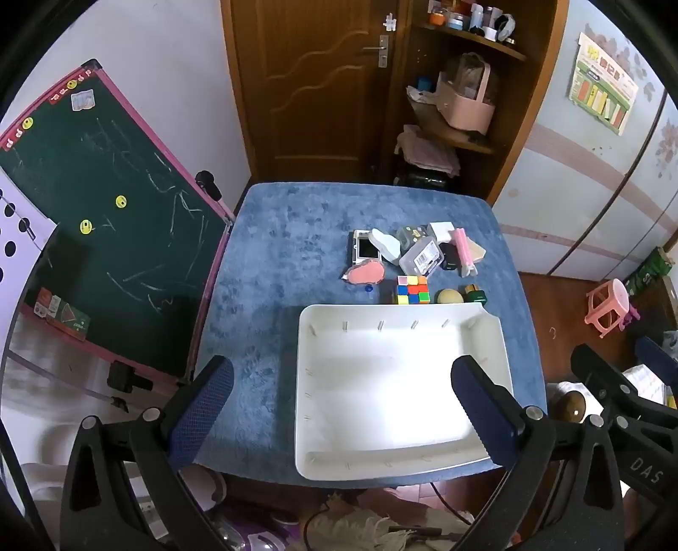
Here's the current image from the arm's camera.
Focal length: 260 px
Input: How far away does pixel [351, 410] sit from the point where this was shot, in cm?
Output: 37.0 cm.
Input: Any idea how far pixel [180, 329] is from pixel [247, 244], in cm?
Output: 26.1 cm.
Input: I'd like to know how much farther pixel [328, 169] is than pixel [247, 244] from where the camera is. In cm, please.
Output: 102.5 cm.
